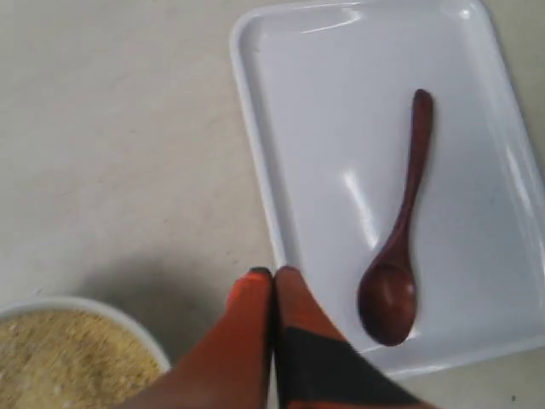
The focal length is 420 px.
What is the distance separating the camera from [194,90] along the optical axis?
0.934 ft

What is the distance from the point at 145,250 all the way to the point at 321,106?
15.1cm

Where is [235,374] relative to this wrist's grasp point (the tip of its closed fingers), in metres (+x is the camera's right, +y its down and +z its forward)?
(-0.007, -0.002, -0.052)

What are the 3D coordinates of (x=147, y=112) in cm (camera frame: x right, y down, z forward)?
(-8.2, -4.9, 27.9)

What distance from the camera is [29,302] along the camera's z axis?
20.5 centimetres

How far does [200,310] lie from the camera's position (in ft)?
0.866

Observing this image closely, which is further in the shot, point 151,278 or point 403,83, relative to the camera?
point 403,83

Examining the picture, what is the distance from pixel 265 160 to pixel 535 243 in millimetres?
192

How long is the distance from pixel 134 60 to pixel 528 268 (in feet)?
0.984

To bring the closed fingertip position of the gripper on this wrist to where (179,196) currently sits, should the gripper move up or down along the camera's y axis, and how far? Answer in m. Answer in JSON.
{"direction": "up", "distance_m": 0.025}

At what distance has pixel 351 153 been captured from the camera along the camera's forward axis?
0.939ft

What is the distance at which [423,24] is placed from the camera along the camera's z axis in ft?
1.005

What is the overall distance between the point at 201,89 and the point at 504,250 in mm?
232

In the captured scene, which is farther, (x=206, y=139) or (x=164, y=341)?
(x=206, y=139)

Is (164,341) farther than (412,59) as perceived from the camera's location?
No

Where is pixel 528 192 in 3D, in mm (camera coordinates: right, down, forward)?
(177, 5, 292)

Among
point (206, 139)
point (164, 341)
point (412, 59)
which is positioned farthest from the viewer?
point (412, 59)

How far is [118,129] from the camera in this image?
0.276 m

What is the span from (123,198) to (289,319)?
208 mm

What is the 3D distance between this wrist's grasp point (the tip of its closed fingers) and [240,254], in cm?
15.4

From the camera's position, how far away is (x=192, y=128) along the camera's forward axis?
0.281 meters

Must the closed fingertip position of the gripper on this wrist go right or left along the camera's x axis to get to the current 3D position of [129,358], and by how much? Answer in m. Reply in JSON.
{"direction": "left", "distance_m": 0.074}

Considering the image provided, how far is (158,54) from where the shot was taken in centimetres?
28.6

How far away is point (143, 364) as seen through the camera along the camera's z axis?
0.707 ft

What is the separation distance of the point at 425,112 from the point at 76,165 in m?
0.234

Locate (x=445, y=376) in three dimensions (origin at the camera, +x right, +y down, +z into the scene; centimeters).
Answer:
(11.1, 12.2, 27.1)

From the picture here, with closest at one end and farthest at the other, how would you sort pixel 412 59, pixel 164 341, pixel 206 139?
pixel 164 341, pixel 206 139, pixel 412 59
